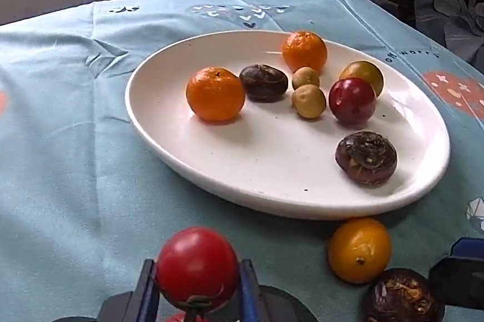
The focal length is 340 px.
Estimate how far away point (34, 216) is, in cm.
19.4
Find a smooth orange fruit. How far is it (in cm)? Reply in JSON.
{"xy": [216, 91], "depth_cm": 23.8}
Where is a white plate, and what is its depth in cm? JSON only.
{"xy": [271, 162], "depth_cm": 22.4}
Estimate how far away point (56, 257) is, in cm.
17.5
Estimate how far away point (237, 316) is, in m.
0.15
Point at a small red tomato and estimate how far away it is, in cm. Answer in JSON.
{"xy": [350, 96], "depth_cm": 23.6}
